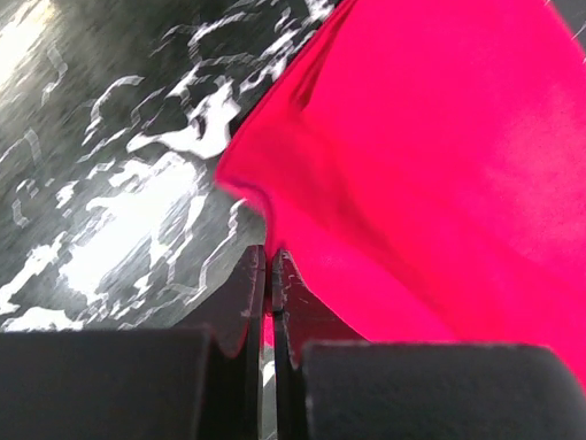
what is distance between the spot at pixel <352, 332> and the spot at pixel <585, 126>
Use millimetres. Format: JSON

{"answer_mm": 289}

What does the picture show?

A black gripper holds the edge of a bright pinkish-red cloth over a shiny black surface with white marble-like veins.

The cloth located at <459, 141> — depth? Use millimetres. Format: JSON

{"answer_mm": 270}

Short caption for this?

Gripper pinching a bright red cloth

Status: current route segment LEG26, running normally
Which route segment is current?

LEG26

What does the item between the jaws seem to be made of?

Fabric

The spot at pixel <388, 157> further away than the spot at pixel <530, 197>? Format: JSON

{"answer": false}

